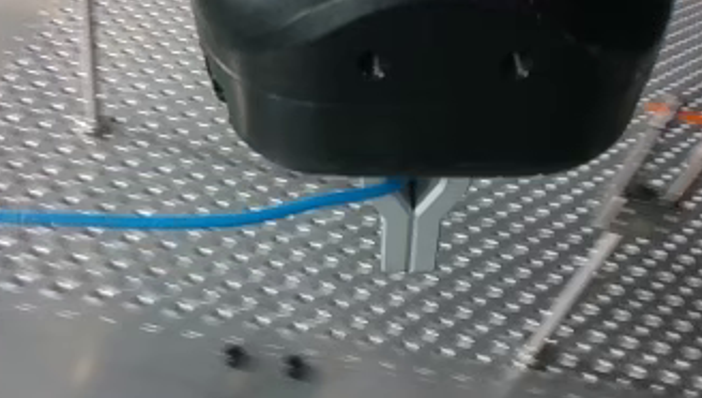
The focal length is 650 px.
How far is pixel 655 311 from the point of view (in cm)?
39.7

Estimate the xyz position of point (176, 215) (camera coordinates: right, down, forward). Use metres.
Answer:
(-0.101, 0.009, 0.380)

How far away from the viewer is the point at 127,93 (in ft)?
1.486

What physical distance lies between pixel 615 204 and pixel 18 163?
0.328m

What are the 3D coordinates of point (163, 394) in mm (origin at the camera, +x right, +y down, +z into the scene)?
(-86, 90, 298)

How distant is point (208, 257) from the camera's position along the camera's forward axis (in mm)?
361

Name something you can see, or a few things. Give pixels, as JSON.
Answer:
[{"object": "blue cable", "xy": [168, 219]}]

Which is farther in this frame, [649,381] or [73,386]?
[649,381]

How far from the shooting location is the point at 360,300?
0.360 meters

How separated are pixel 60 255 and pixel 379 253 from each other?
0.175 metres

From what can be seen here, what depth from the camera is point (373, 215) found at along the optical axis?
16.20 inches

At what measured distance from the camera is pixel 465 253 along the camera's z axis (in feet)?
1.317

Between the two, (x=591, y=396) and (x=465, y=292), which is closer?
(x=591, y=396)

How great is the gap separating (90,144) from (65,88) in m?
0.060

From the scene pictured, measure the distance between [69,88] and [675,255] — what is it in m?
0.424

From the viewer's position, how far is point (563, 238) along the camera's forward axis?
0.428 m

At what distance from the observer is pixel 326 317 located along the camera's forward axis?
34.9cm

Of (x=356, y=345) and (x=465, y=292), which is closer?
(x=356, y=345)
